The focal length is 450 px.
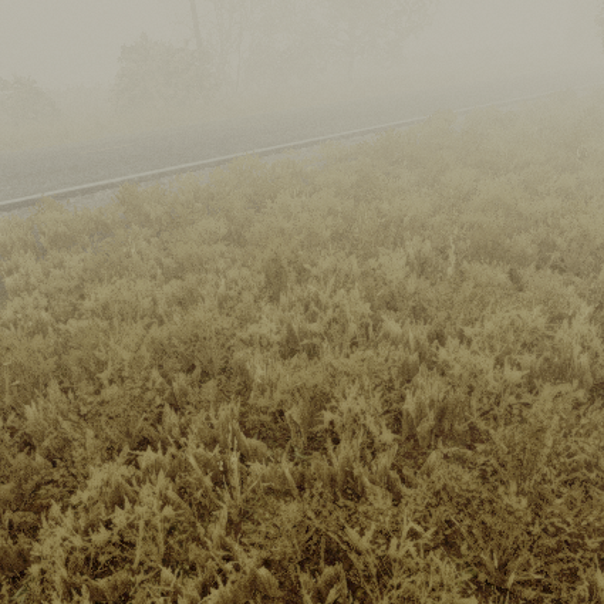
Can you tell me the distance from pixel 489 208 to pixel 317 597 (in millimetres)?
5448

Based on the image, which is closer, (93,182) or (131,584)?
(131,584)

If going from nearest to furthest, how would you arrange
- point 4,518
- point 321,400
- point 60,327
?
point 4,518
point 321,400
point 60,327

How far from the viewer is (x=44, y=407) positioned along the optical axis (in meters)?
3.18

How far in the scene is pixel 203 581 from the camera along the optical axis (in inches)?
90.6

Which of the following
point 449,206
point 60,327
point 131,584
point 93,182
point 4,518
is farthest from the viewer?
point 93,182

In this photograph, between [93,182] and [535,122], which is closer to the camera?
[93,182]

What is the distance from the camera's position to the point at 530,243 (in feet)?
17.5

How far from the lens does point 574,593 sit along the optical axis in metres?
1.84

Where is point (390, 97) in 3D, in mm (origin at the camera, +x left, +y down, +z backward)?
(-3956, -9277, -20928)

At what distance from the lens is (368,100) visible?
67.3ft

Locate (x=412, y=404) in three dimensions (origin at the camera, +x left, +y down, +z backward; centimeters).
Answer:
(-77, 72, -323)

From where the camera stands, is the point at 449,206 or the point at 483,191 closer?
the point at 483,191

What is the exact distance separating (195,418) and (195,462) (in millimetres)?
348

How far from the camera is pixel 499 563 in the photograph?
7.47ft

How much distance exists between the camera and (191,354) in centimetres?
417

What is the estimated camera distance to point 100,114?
23576 millimetres

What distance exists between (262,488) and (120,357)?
1455mm

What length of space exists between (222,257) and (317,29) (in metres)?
31.4

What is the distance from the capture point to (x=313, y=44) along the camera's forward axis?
30.9m

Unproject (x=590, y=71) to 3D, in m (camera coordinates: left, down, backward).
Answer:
(-15.97, -12.78, -26.17)
